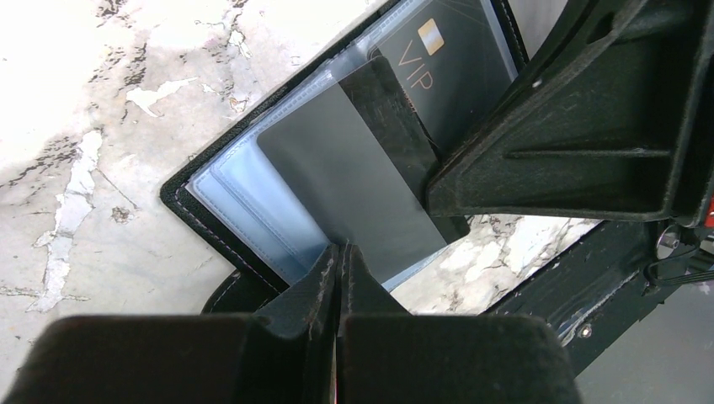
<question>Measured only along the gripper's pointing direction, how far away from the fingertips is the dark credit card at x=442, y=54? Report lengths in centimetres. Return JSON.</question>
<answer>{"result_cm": 6.5}</answer>
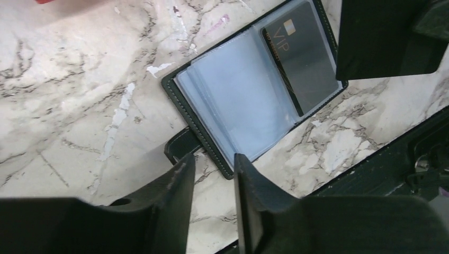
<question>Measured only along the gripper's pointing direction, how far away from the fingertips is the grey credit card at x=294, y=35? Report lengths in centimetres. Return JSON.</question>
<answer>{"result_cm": 10.3}</answer>
